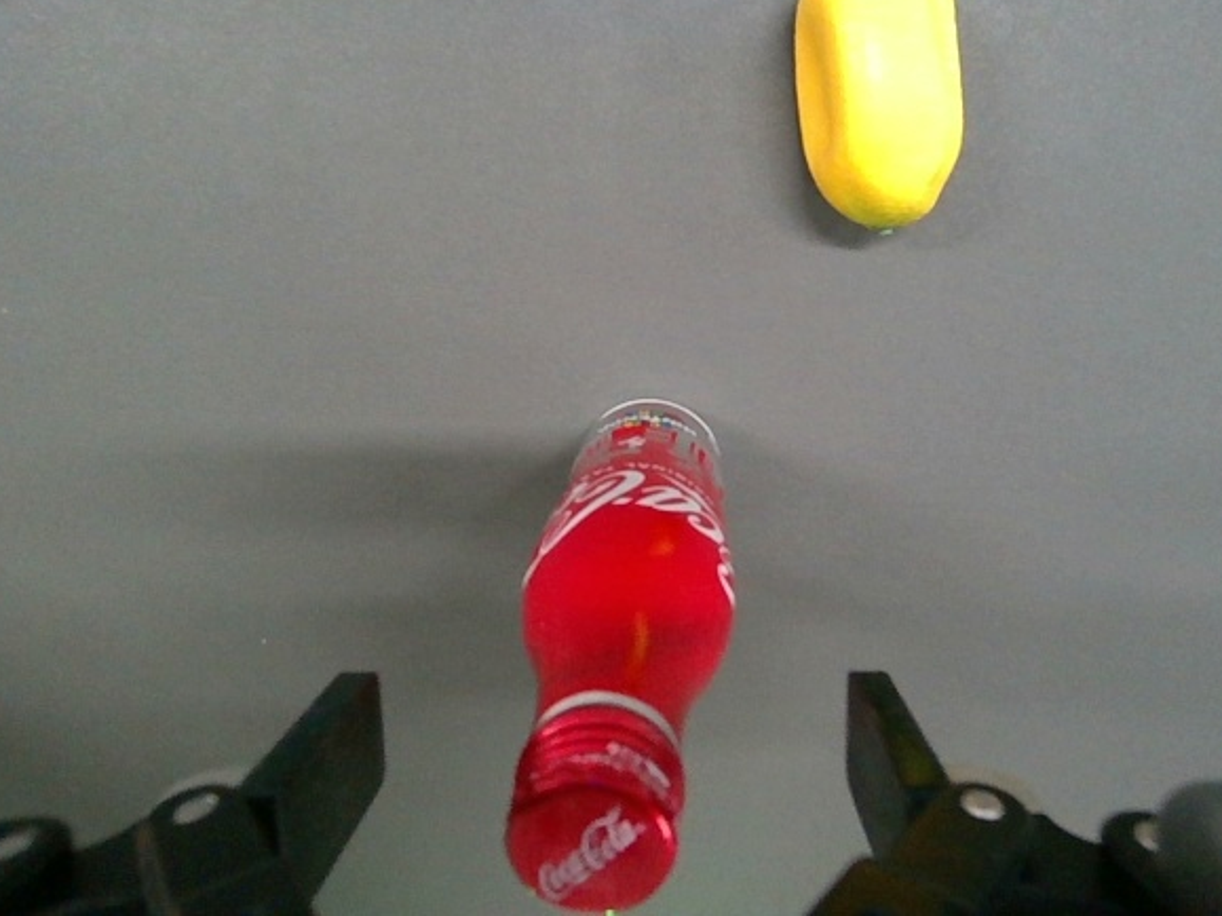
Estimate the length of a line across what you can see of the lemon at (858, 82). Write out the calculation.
Physical size ≈ 5.0 cm
Opposite edges: (796, 88), (960, 74)
Apparent size = sqrt((960 - 796)^2 + (88 - 74)^2) = 165 px
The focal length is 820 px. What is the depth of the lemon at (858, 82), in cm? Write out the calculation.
Depth = focal length * physical size / apparent size = 820 * 5.0 / 165 = 24.8 cm
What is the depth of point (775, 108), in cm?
27.2
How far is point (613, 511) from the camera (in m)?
0.187
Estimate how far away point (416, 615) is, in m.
0.320
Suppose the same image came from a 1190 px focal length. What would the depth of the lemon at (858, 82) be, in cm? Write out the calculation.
Depth = focal length * physical size / apparent size = 1190 * 5.0 / 165 = 36.1 cm
